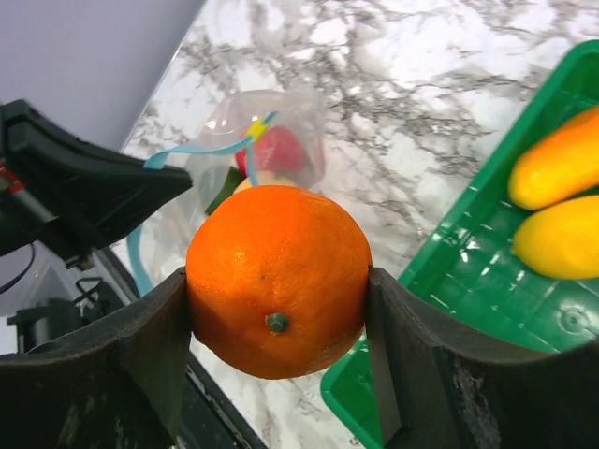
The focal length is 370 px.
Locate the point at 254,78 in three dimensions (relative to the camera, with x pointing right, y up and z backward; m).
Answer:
(-0.070, 0.215, -0.526)

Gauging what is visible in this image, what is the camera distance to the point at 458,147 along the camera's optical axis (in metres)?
0.374

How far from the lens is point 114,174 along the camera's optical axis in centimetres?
24.7

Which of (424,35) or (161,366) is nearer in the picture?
(161,366)

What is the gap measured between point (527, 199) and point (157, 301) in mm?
296

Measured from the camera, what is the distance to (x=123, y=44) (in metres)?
0.610

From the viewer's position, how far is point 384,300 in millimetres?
110

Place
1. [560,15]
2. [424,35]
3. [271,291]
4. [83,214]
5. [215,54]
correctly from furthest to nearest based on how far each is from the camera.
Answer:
1. [215,54]
2. [424,35]
3. [560,15]
4. [83,214]
5. [271,291]

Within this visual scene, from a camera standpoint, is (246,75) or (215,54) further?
(215,54)

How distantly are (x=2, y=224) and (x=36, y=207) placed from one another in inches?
0.96

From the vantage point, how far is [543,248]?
278mm

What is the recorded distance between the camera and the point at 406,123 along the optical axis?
40.5 cm

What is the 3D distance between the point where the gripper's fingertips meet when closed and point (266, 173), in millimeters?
271

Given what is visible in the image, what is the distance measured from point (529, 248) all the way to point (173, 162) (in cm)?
29.8

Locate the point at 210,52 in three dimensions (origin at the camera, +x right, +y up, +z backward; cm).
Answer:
(-14.8, 27.9, -58.2)

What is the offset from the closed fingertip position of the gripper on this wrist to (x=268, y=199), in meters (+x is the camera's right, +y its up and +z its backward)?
(-0.006, 0.029, 0.020)

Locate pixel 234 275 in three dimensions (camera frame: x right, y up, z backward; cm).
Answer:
(-2.1, -1.5, -11.5)

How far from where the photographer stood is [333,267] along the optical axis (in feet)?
0.393

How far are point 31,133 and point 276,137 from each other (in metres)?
0.261

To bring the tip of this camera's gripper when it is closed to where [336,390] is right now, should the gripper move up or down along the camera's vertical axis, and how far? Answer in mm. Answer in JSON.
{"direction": "down", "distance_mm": 131}

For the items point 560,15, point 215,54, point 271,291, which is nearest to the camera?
point 271,291

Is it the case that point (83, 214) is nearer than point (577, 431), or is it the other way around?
point (577, 431)

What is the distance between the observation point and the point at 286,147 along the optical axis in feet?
1.421

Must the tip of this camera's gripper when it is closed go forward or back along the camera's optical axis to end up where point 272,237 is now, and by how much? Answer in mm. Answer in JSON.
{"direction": "back", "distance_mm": 31}

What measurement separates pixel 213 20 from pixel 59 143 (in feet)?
1.505

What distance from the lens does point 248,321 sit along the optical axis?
0.381 feet

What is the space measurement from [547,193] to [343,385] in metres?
0.242
